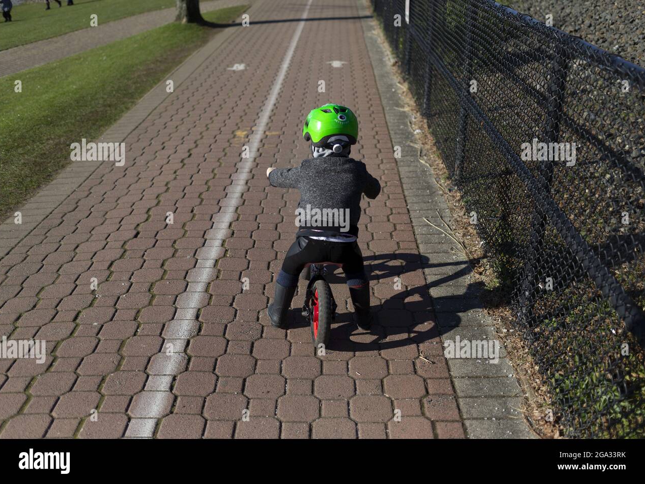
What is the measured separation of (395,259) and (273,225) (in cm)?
144

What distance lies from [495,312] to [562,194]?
117cm

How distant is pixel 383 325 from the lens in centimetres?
473

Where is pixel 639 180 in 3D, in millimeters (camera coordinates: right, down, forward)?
(1665, -320, 3116)

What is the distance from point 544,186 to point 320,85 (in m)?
8.57

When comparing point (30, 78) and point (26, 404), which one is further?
point (30, 78)

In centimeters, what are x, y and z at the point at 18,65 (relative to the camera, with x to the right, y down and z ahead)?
(-846, -491, 1651)

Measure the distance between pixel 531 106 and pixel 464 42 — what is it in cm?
252

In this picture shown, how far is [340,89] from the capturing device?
11.7 meters

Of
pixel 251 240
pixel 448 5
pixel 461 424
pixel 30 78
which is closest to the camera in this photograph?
pixel 461 424

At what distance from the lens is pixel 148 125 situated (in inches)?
385

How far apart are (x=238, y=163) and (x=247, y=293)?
3345 millimetres

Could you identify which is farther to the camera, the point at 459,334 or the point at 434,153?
the point at 434,153

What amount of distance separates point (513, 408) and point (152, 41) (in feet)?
53.3

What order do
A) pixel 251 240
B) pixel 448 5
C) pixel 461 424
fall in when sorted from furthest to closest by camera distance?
pixel 448 5 → pixel 251 240 → pixel 461 424

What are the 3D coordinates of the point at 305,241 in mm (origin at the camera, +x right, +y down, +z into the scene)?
(-120, -5, 4258)

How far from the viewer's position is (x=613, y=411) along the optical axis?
3426mm

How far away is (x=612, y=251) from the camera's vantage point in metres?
3.20

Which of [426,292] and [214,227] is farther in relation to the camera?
[214,227]

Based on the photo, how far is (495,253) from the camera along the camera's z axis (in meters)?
5.50

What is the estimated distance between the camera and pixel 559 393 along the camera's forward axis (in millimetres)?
3790

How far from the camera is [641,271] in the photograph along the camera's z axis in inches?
178

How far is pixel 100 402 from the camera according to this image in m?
3.89
